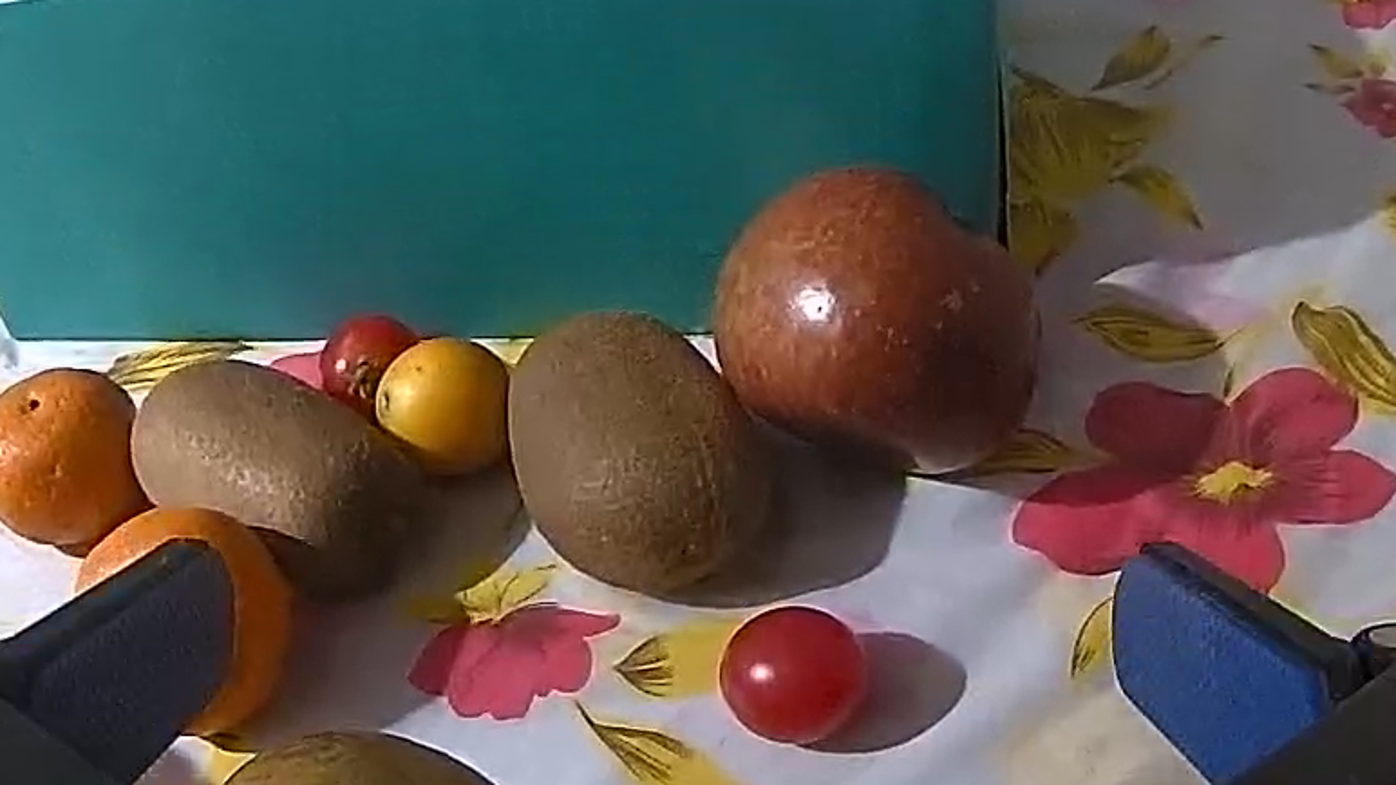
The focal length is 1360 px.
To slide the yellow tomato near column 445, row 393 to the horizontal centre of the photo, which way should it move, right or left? right
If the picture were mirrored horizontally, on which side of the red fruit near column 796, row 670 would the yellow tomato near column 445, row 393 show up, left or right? right
